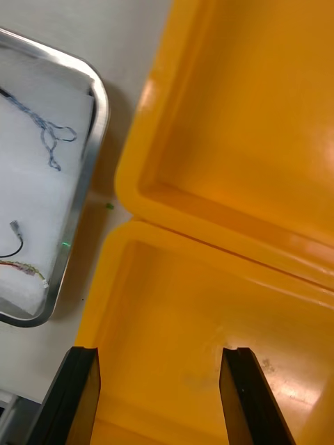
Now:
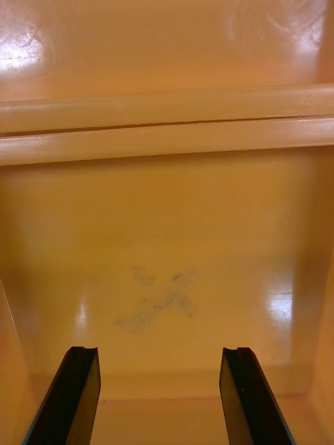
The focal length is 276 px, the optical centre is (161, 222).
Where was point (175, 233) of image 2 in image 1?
[270, 333]
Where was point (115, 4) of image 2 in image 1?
[318, 174]
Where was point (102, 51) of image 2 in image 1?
[292, 196]
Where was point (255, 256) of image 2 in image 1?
[318, 374]
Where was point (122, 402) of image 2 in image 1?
[150, 440]
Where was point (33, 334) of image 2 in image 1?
[113, 359]
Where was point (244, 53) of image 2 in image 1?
out of view
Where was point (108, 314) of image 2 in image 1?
[183, 369]
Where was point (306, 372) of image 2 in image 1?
out of view
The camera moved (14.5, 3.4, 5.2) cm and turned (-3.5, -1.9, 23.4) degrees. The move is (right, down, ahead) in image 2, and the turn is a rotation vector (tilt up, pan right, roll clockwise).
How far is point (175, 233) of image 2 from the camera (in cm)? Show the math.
Same point in image 1: (270, 333)
Lens distortion: small
With the camera's turn undone = (270, 333) rotated by (3.5, 1.9, -23.4) degrees = (310, 262)
Shift in x = 310 - 175 = 135 px
Pixels from centre = 310 - 161 = 149 px
Depth = (focal length * move right - pixels from centre * move ahead) / shift = (276 * 14.5 - 149 * 5.2) / 135 = (4002 - 774.8) / 135 = 3227.2 / 135 = 23.9 cm
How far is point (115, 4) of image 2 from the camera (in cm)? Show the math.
Same point in image 1: (318, 174)
Lens distortion: too large to triangulate
Depth ≈ 17.8 cm
